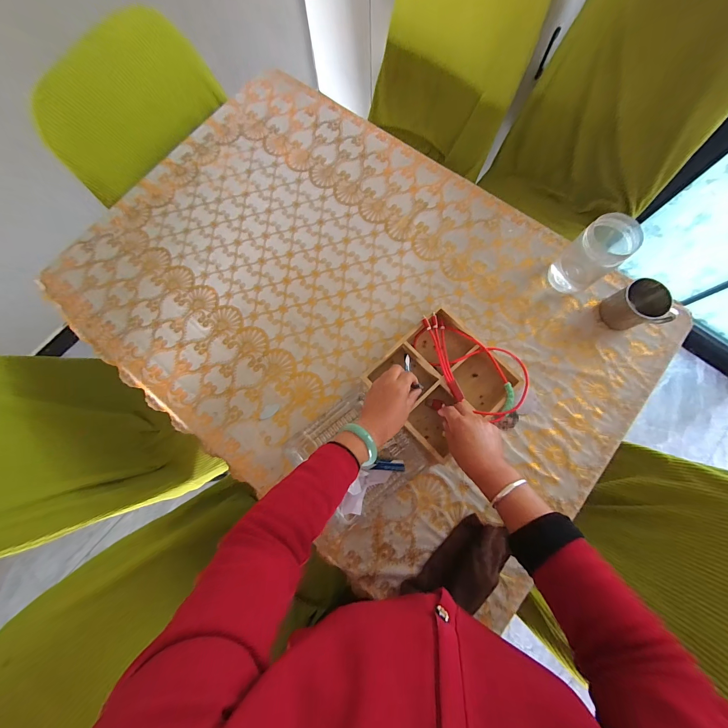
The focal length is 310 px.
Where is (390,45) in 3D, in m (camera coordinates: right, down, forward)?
(0.078, -0.926, 0.907)

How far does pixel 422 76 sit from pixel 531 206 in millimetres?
522

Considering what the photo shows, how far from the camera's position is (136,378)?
61.1 cm

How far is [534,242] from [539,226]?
41 millimetres

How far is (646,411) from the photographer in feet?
4.246

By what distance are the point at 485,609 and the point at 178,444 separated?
0.771 meters

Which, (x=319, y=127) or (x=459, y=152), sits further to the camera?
(x=459, y=152)

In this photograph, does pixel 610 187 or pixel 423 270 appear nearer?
pixel 423 270

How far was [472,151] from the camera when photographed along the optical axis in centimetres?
91.9

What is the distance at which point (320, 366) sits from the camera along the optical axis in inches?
23.28

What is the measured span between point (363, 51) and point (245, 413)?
154.3 centimetres

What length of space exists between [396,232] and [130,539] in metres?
0.791

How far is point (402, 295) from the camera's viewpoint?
2.034ft

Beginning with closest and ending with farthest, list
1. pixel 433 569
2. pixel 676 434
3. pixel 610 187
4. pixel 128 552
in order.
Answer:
pixel 433 569, pixel 128 552, pixel 610 187, pixel 676 434

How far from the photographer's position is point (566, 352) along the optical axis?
588mm

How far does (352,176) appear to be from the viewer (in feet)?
2.278

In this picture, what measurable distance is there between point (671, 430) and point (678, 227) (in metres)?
0.810

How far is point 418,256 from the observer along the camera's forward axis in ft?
2.099

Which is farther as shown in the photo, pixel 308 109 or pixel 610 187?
pixel 610 187

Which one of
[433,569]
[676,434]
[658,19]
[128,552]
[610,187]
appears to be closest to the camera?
[433,569]

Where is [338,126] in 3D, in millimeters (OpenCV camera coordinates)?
(-61, -556, 729)

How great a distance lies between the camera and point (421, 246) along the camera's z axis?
643 millimetres

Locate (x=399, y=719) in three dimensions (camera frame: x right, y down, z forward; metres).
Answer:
(0.021, 0.210, 0.184)
